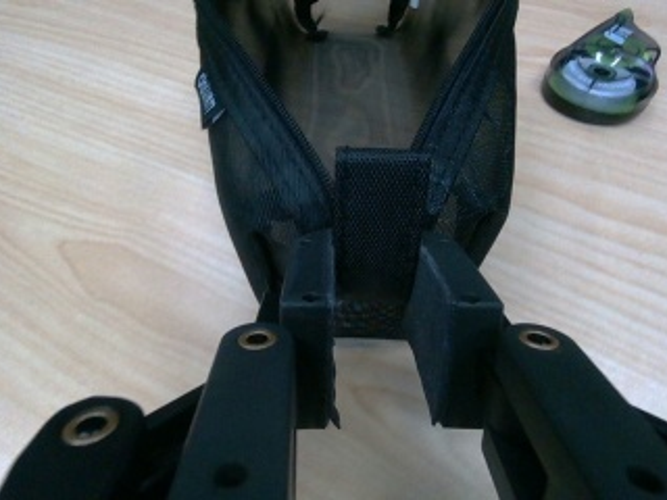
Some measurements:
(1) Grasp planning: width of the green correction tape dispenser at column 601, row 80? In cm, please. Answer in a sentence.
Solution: The green correction tape dispenser at column 601, row 80 has a width of 6.2 centimeters.
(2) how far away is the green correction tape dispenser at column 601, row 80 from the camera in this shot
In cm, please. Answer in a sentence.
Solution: From the lens, the green correction tape dispenser at column 601, row 80 is about 21.4 centimeters away.
